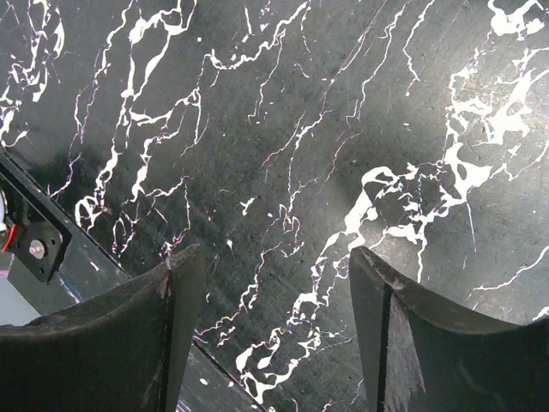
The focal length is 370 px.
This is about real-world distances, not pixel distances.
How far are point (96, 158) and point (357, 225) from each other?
0.238 m

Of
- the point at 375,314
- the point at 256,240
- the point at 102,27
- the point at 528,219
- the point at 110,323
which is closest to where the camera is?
the point at 110,323

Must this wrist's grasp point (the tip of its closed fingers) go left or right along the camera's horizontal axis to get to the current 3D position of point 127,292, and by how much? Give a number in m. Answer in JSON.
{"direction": "left", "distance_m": 0.038}

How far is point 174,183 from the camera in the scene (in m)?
0.304

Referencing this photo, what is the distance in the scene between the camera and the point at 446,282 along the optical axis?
0.227 meters

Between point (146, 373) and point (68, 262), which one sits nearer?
point (146, 373)

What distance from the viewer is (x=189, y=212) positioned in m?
0.303

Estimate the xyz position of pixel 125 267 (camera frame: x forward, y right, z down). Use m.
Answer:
(0.345, -0.135, 0.056)

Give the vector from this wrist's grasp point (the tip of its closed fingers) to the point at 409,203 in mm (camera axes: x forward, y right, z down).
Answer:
(79, 84, -20)

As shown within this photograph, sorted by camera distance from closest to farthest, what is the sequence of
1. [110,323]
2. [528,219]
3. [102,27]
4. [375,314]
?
[110,323], [375,314], [528,219], [102,27]

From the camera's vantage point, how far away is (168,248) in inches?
12.57

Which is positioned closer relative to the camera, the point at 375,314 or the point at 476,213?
the point at 375,314

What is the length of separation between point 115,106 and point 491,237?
0.299m

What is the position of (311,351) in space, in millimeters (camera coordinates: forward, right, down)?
(276, 28, 109)

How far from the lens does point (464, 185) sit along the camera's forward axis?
8.39 inches

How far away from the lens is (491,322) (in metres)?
0.068

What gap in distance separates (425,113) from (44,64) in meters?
0.333

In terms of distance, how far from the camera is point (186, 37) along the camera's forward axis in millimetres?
277

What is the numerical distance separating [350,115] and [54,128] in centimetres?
27.9

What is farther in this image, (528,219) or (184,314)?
(528,219)

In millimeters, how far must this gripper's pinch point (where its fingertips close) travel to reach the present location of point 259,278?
141

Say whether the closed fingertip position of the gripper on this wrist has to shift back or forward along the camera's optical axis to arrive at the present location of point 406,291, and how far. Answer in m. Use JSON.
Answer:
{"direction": "back", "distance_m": 0.058}

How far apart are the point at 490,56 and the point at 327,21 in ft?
0.321

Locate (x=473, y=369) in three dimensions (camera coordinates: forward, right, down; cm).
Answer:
(5.0, 2.8, 2.3)

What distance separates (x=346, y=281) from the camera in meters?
0.255

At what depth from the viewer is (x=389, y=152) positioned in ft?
0.750

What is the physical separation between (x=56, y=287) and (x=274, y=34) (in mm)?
334
